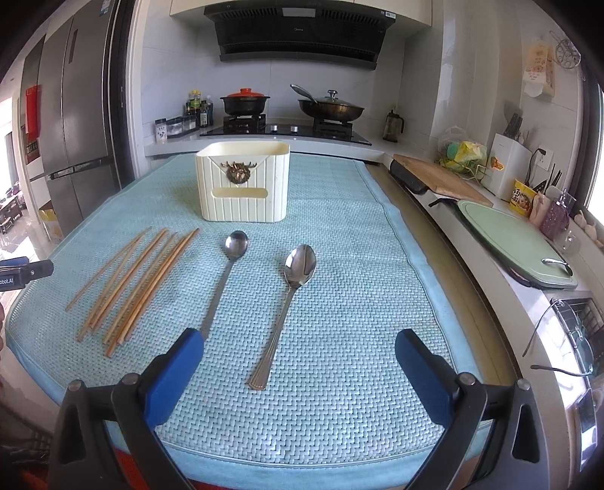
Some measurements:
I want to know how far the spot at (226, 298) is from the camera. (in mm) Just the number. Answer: 271
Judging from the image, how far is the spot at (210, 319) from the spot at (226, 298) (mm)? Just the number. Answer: 36
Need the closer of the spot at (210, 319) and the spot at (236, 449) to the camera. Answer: spot at (236, 449)
